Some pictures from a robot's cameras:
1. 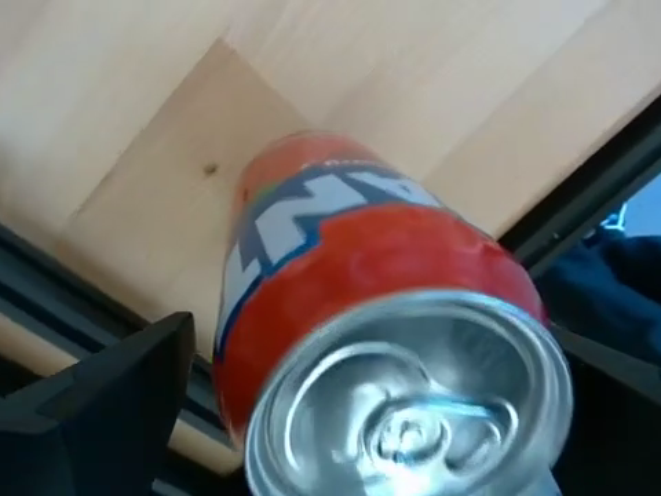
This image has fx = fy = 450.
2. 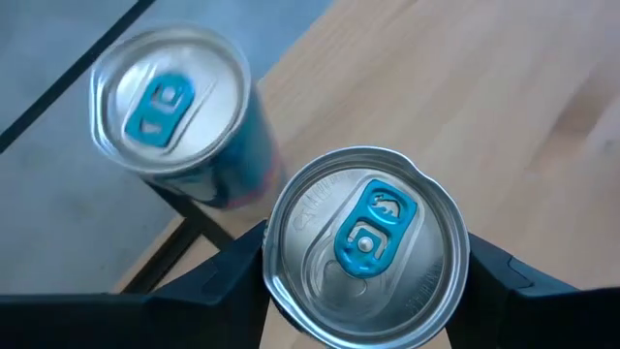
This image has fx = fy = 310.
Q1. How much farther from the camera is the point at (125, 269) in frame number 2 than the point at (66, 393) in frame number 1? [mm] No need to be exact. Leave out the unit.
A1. 1059

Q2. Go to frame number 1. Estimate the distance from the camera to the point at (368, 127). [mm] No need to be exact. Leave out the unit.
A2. 178

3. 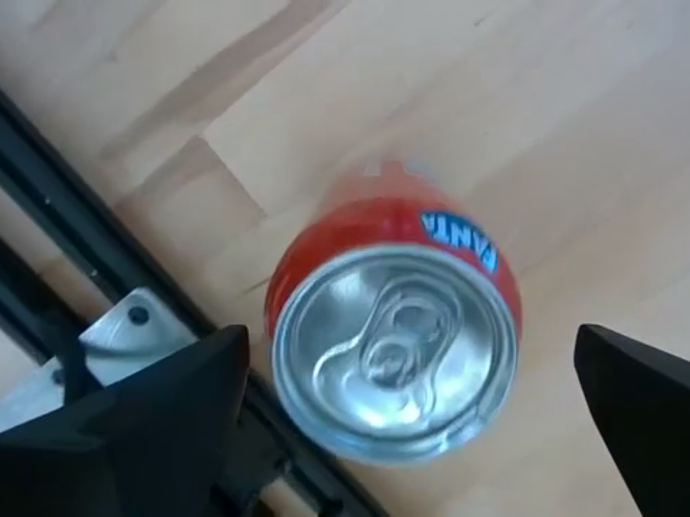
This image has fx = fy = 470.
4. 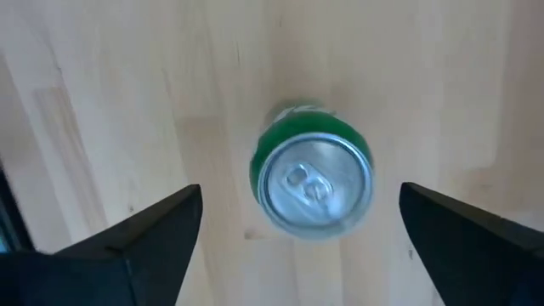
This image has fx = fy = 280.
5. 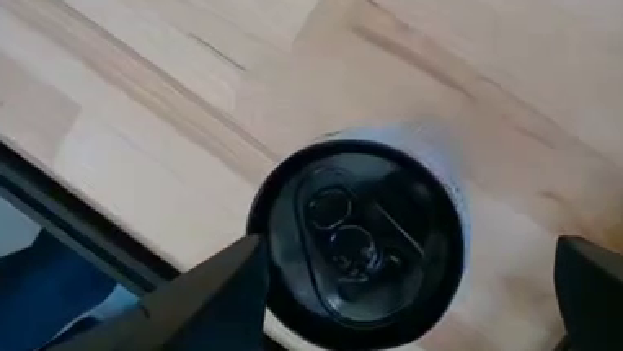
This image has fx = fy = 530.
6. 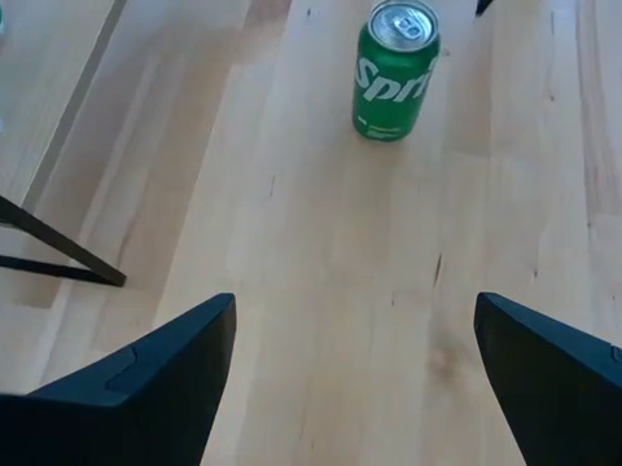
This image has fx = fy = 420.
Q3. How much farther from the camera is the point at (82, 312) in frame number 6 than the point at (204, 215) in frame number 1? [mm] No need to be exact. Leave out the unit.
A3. 184

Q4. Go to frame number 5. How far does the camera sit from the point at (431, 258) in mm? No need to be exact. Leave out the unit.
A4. 129

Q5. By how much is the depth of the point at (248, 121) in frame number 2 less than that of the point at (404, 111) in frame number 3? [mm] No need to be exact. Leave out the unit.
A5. 104

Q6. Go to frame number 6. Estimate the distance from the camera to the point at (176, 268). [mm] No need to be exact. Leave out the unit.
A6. 381

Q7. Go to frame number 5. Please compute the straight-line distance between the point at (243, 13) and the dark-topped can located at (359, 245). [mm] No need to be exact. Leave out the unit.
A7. 201

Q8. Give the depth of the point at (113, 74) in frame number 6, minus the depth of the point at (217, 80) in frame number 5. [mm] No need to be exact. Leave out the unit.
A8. 151

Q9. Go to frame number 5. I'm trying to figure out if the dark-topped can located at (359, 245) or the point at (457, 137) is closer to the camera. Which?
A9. dark-topped can located at (359, 245)

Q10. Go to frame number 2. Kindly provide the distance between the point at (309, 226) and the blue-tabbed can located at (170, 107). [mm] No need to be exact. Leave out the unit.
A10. 54

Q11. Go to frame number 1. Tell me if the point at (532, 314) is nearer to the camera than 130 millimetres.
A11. Yes

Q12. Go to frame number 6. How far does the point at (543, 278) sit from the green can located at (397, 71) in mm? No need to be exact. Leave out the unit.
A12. 225

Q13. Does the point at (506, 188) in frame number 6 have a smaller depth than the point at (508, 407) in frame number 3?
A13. No

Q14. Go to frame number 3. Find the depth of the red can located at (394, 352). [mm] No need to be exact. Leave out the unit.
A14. 99

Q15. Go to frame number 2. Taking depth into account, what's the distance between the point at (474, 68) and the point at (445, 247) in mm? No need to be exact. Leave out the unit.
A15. 209

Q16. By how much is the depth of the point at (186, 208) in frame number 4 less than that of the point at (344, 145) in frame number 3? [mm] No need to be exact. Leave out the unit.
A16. 117

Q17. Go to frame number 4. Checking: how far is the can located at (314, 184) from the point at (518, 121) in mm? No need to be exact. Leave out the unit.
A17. 220

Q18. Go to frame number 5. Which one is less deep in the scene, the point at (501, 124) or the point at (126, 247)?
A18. point at (501, 124)

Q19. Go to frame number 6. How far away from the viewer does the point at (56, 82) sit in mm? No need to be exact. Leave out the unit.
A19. 273

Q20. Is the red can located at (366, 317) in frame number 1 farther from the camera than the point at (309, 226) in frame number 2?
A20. No

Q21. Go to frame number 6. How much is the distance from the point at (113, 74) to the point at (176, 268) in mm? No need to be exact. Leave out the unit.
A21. 239

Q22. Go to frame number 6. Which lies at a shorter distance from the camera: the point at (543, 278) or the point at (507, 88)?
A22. point at (543, 278)

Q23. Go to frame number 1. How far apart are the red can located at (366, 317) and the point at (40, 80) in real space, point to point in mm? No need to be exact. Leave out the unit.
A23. 157

